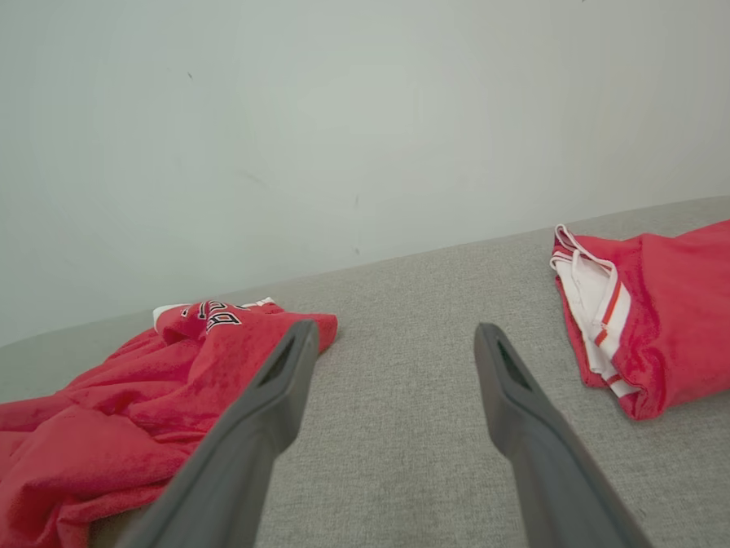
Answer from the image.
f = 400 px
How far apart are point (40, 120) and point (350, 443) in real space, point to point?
75.1 cm
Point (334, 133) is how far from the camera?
60.8 cm
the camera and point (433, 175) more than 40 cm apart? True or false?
True
